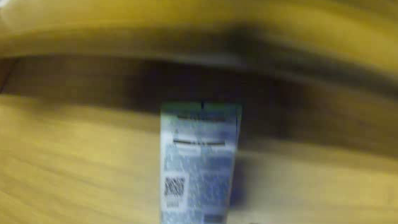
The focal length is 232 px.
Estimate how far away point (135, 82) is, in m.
0.151
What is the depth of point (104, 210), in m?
0.148
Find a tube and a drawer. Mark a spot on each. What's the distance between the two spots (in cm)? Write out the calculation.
Tube: at (196, 193), depth: about 11.9 cm
Drawer: at (46, 180), depth: about 14.9 cm
Gap in the image plane: about 12.1 cm
Depth gap = 14.9 - 11.9 = 3.0 cm
Distance = sqrt(gap in the image plane^2 + depth gap^2) = sqrt(12.1^2 + 3.0^2) = 12.5 cm
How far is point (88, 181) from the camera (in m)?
0.149
